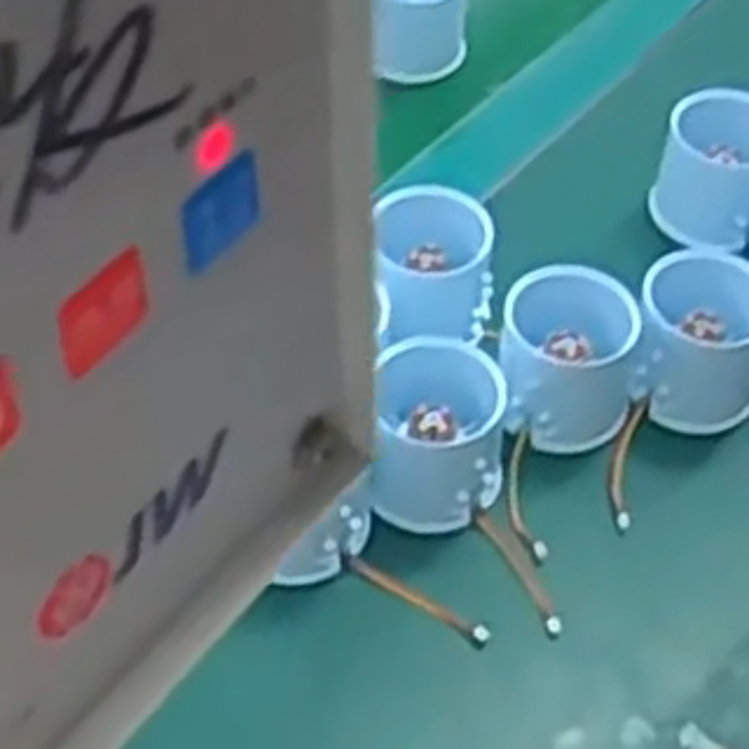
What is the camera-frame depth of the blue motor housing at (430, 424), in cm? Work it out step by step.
Edge pixels: (437, 337), (437, 535)
Physical size across the view ≈ 7.4 cm
Size in pixels = 535 - 337 = 198 px
Focal length ≈ 1560 px
Depth = focal length × physical size / size in pixels = 1560 × 7.4 / 198 = 58.3 cm
